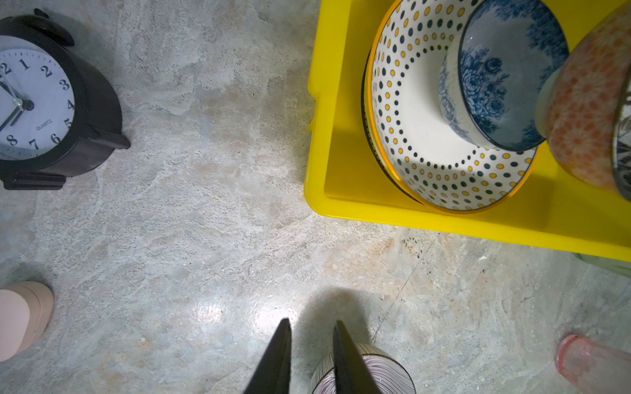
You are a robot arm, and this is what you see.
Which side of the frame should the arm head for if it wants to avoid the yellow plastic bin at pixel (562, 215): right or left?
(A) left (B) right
A
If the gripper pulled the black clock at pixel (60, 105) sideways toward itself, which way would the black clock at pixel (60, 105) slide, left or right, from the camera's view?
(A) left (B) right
B
